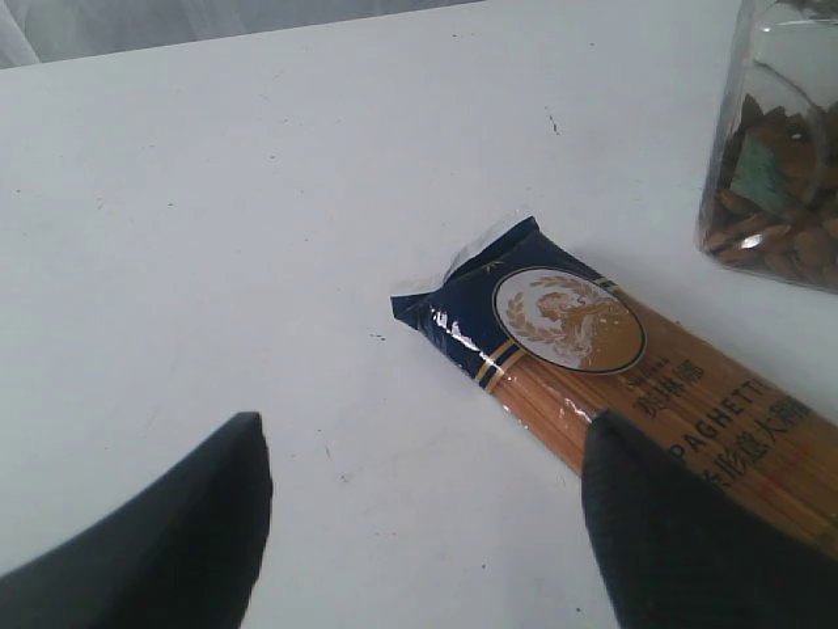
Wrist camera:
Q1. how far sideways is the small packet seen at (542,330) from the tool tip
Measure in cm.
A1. 5.3 to the right

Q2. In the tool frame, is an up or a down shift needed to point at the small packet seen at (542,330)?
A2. down

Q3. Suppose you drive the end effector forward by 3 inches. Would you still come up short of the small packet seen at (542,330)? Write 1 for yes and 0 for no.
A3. 1

